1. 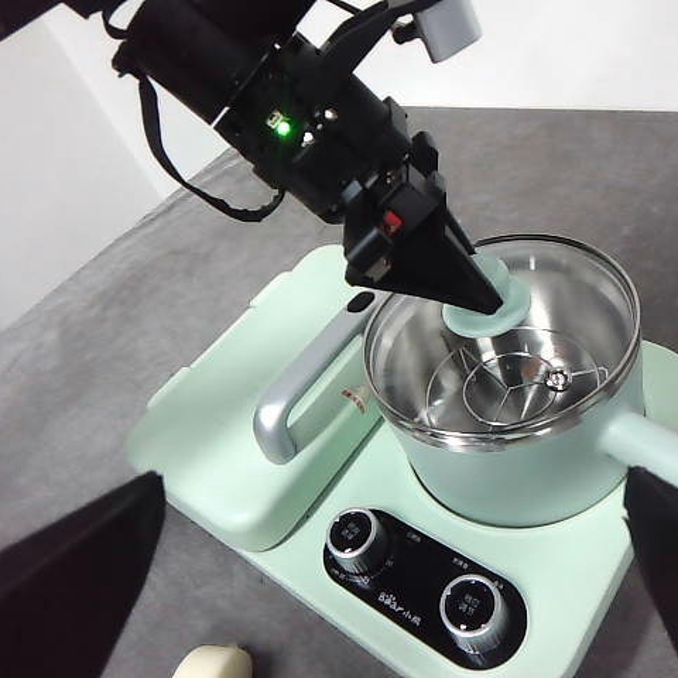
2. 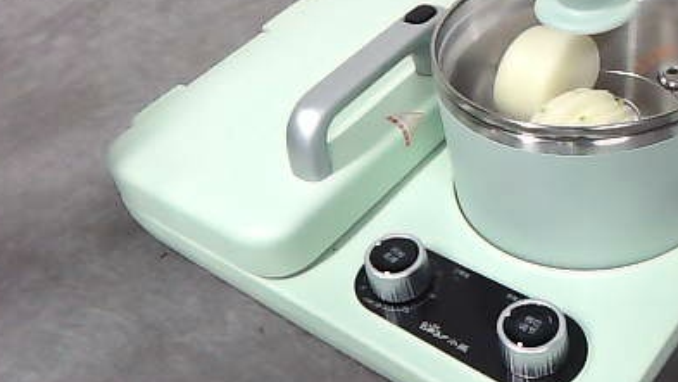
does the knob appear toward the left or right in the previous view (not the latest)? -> right
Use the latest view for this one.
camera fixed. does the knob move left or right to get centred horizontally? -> left
